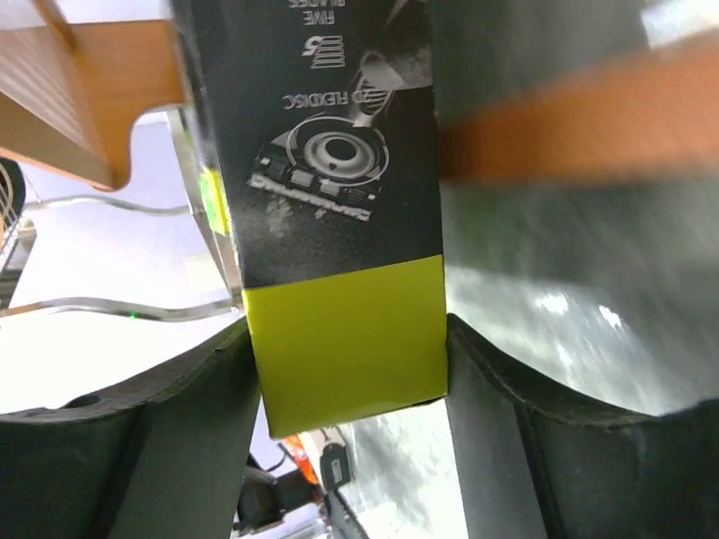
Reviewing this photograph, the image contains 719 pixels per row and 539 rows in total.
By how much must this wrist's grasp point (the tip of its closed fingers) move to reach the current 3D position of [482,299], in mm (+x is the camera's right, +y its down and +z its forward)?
(52, -5, 32)

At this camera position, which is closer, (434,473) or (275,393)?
(275,393)

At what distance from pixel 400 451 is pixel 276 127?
28.2cm

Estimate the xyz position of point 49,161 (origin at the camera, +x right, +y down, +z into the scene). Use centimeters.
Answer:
(-15.3, -5.1, 21.0)

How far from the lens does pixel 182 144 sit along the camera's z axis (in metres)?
0.81

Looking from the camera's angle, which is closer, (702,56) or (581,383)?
(702,56)

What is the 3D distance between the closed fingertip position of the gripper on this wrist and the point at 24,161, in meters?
0.16

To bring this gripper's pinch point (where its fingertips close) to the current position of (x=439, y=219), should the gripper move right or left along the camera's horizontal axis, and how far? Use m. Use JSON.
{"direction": "right", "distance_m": 0.025}

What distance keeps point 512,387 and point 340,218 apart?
5.7cm

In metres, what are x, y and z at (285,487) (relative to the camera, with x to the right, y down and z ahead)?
(-0.143, 0.383, 0.762)

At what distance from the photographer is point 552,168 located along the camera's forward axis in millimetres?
102

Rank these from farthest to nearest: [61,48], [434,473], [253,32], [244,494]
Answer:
1. [244,494]
2. [61,48]
3. [434,473]
4. [253,32]

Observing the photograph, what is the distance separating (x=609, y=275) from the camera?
4.80 inches

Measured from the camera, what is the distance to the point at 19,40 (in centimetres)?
23.2

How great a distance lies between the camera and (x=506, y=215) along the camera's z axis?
15.4cm

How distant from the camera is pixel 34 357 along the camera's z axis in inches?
35.14

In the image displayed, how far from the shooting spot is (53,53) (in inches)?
12.53

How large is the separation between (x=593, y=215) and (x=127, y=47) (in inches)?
17.77

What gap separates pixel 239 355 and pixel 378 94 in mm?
76

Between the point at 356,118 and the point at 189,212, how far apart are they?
99.0 cm

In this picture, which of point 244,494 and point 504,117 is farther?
point 244,494

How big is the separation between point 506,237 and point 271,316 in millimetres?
89

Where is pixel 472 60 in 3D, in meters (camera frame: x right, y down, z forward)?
(0.035, -0.070, 0.149)

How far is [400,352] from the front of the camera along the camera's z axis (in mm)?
125

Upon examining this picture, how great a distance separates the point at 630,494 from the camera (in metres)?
0.05

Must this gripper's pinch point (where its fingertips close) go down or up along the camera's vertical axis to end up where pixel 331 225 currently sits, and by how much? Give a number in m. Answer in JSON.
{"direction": "up", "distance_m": 0.029}

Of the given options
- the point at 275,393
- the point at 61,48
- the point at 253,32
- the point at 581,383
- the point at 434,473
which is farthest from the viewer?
the point at 61,48
